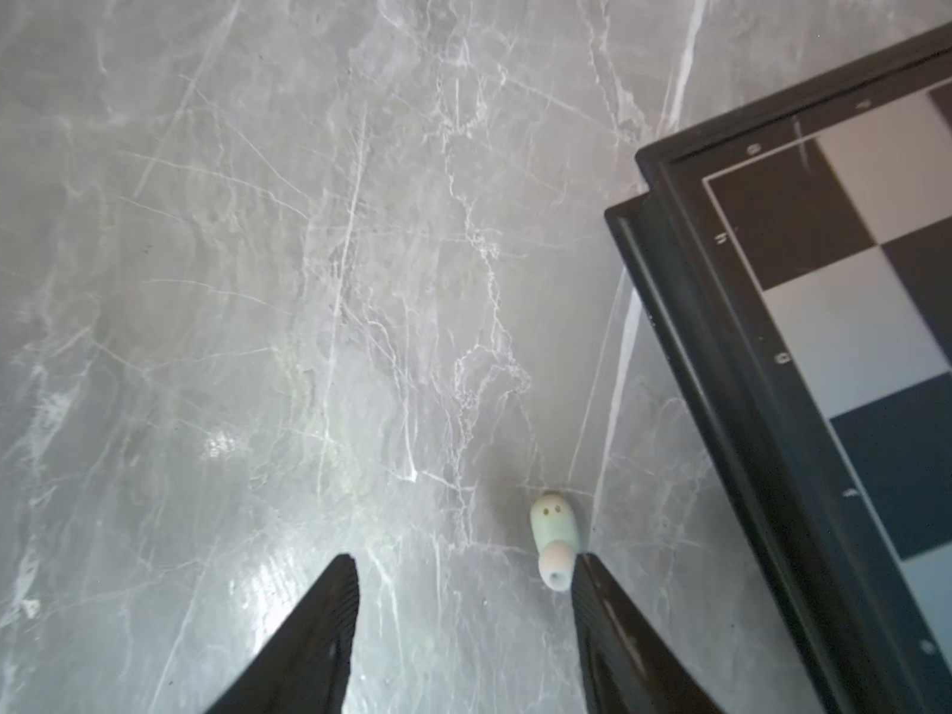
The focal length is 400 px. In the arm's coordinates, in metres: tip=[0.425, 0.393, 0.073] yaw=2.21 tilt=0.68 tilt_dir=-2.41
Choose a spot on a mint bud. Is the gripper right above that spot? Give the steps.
Mint bud: pixel (554, 543)
Going straight down, the gripper lands at: (471, 525)
Gap right in the image ≈ 0.027 m
Gap up in the image ≈ -0.002 m
Image right, in the arm's axes = (cos(yaw), sin(yaw)) = (cos(2.21), sin(2.21)) = (-0.597, 0.803)
Image up, in the arm's axes = (-sin(yaw), cos(yaw)) = (-0.803, -0.597)
Move = gap right · image right + gap up · image up = 0.027 · (-0.597, 0.803) + (-0.002) · (-0.803, -0.597) = (-0.015, 0.023) m
Target = tip + move = (0.425, 0.393) + (-0.015, 0.023) = (0.410, 0.416) m
Distance to move = √((-0.015)² + 0.023²) = 0.027 m
Lined up (within 0.02 m)? 0.027 ≥ 0.02, so no
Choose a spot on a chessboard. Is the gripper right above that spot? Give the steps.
Chessboard: pixel (896, 310)
Going straight down, the gripper lands at: (471, 525)
Gap right in the image ≈ 0.120 m
Gap up in the image ≈ 0.061 m
Image right, in the arm's axes = (cos(yaw), sin(yaw)) = (cos(2.21), sin(2.21)) = (-0.597, 0.803)
Image up, in the arm's axes = (-sin(yaw), cos(yaw)) = (-0.803, -0.597)
Move = gap right · image right + gap up · image up = 0.120 · (-0.597, 0.803) + 0.061 · (-0.803, -0.597) = (-0.121, 0.060) m
Target = tip + move = (0.425, 0.393) + (-0.121, 0.060) = (0.304, 0.453) m
Distance to move = √((-0.121)² + 0.060²) = 0.135 m
Lined up (within 0.02 m)? 0.135 ≥ 0.02, so no
